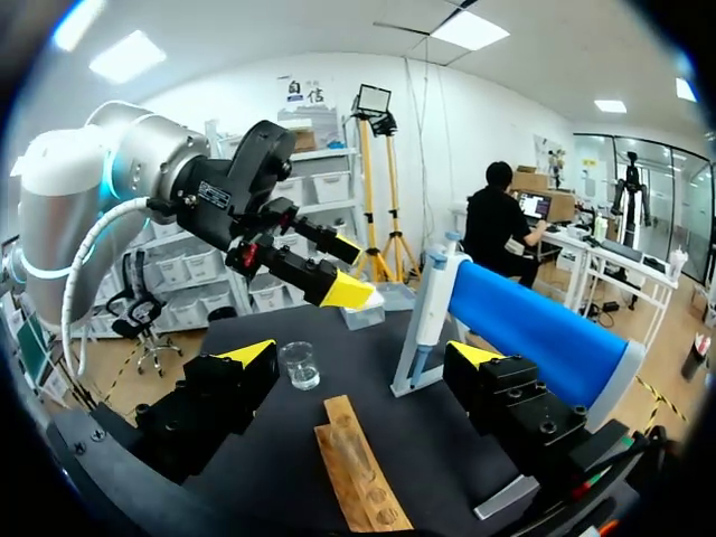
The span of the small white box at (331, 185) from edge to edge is 0.25 m.
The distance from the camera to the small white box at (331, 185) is 1.75 m.
